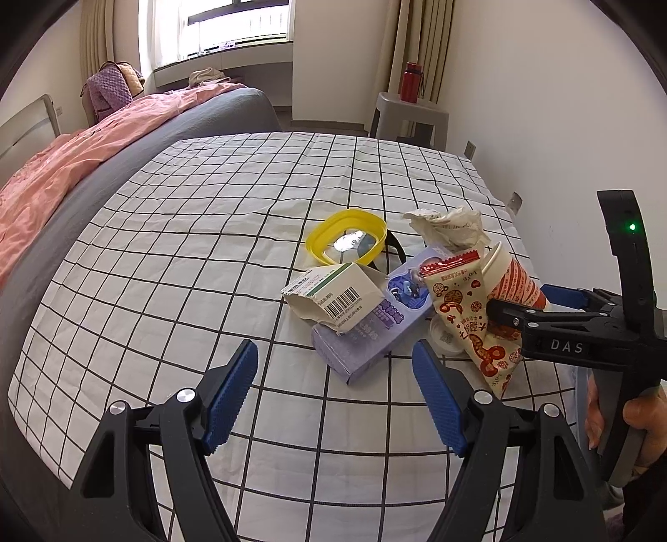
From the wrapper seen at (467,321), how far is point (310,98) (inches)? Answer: 79.9 inches
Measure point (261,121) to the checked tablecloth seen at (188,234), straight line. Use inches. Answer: 35.0 inches
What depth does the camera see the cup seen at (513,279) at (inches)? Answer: 6.8 inches
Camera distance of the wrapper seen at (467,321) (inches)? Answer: 7.3 inches
